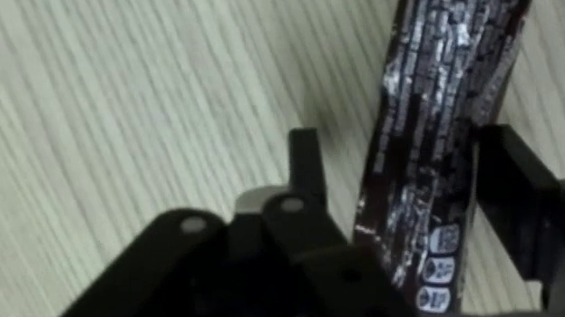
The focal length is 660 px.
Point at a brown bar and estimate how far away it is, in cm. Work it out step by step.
Pixel: (454, 24)
Edge pixels: (385, 64), (505, 87)
Span in pixels = sqrt((505 - 385)^2 + (87 - 64)^2) = 122 px
Real span ≈ 3.0 cm
Distance from the camera = focal length * real span / span in pixels = 660 * 3.0 / 122 = 16.2 cm
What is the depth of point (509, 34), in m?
0.157
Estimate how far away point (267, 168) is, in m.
0.192
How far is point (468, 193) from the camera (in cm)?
17.1
